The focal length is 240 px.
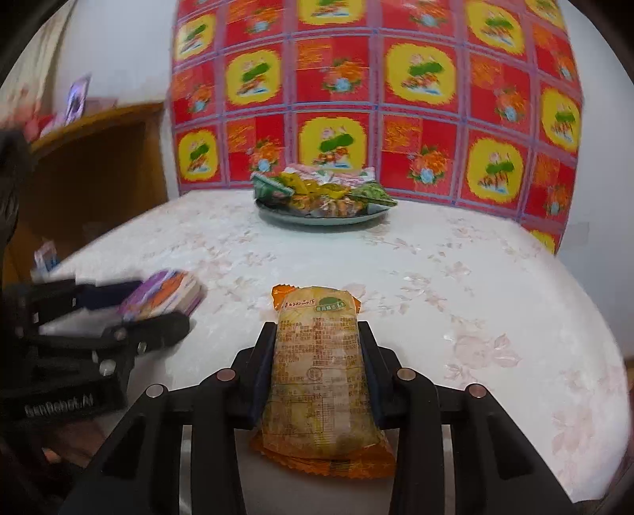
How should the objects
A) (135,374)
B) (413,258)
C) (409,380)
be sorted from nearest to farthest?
(409,380) < (135,374) < (413,258)

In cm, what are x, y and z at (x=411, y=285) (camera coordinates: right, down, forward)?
(7.0, 1.5, 17.1)

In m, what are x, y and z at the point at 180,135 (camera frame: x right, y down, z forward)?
(-0.304, -0.290, 0.423)

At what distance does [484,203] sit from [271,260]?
0.380 m

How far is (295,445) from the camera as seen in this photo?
0.215 feet

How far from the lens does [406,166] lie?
0.363 m

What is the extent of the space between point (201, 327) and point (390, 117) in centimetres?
38.6

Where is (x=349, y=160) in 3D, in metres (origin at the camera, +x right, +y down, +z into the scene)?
(0.053, -0.178, 0.384)

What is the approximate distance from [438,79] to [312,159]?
0.870 ft

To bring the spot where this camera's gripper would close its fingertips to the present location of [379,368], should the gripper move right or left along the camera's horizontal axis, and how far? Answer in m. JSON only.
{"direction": "right", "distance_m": 0.021}

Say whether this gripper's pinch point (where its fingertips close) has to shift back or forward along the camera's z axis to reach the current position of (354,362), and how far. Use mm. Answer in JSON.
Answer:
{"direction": "back", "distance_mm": 39}

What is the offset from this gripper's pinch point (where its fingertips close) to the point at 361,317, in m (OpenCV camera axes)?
(0.025, -0.005, 0.016)

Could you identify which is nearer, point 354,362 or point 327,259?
point 354,362

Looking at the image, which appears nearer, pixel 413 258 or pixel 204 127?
pixel 413 258

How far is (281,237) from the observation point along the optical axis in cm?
24.5

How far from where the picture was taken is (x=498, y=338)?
4.64 inches

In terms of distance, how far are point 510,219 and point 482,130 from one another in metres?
0.172

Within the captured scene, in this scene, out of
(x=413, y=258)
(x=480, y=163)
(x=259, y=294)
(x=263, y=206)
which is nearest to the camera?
(x=259, y=294)

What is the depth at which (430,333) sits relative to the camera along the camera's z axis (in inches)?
5.08

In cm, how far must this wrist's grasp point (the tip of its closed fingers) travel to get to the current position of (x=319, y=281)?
5.5

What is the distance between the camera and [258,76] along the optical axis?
0.331 meters

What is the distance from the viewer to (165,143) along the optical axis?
1.443 feet

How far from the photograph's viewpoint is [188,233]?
0.263 m

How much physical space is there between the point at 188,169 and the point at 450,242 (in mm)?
528

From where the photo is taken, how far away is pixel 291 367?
9.0 cm

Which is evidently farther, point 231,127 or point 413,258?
point 231,127

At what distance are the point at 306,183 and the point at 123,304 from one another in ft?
0.784
